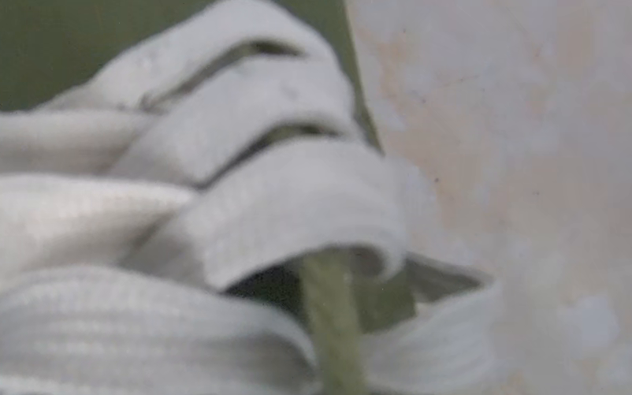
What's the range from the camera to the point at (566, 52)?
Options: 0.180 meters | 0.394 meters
0.180 meters

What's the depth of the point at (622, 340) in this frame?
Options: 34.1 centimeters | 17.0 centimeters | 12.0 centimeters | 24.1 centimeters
17.0 centimeters

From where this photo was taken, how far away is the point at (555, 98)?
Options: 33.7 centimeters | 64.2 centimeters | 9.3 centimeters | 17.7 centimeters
17.7 centimeters

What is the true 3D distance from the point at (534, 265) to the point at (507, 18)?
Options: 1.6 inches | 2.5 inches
2.5 inches

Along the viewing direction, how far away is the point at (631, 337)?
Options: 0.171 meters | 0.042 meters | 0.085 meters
0.171 meters

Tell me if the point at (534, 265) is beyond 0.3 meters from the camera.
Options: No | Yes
No

